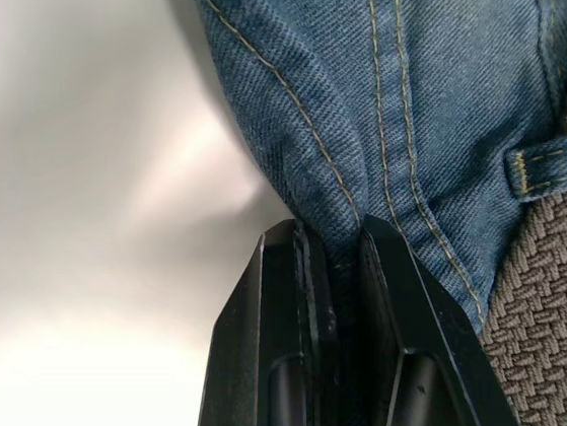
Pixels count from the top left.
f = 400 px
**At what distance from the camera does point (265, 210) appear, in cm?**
9.4 centimetres

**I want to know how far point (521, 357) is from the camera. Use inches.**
3.8 inches

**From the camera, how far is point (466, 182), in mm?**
97 millimetres

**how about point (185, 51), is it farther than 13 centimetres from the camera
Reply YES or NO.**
NO

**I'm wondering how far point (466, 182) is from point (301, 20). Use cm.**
5.5 centimetres

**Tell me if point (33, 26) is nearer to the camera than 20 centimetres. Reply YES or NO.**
YES

